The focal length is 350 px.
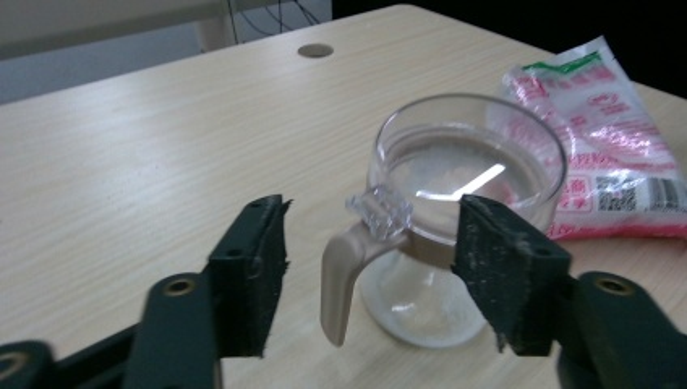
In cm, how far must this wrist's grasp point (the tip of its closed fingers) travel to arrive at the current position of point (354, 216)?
14.2

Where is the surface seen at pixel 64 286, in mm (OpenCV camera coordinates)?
(-170, 57, 212)

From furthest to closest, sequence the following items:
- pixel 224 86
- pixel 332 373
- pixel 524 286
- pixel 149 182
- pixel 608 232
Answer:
pixel 224 86 > pixel 149 182 > pixel 608 232 > pixel 332 373 > pixel 524 286

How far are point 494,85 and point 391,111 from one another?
14.5 centimetres

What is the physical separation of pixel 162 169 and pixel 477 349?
0.873ft

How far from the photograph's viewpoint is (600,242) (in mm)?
241

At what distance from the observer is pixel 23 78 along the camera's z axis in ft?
4.263

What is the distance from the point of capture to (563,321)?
0.068m

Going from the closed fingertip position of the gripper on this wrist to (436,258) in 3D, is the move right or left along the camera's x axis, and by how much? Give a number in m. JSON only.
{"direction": "right", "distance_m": 0.025}

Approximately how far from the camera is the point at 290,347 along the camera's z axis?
18.8 cm

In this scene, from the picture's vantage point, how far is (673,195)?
0.692ft

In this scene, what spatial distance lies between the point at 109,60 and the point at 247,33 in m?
0.578

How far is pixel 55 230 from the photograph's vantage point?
0.796 feet

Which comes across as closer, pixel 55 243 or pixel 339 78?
pixel 55 243

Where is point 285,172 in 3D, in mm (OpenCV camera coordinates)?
(-46, -17, 289)

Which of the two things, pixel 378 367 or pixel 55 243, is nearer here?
pixel 378 367

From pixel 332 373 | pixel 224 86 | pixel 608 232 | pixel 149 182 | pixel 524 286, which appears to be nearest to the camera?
pixel 524 286

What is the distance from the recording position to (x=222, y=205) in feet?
0.862

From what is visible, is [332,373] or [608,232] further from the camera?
[608,232]

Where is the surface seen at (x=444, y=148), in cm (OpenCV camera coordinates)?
(5.0, -2.2, 17.1)

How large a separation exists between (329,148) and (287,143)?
39 mm

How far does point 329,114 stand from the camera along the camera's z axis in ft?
1.171

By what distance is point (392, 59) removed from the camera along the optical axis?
0.457m

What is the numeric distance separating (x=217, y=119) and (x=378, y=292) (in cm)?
24.0

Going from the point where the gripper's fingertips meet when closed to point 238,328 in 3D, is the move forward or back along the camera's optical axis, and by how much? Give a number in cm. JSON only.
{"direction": "back", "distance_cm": 4.1}

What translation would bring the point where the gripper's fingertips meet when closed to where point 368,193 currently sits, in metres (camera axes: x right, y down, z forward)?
(-0.001, -0.007, 0.012)

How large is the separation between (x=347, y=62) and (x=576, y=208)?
0.324 m
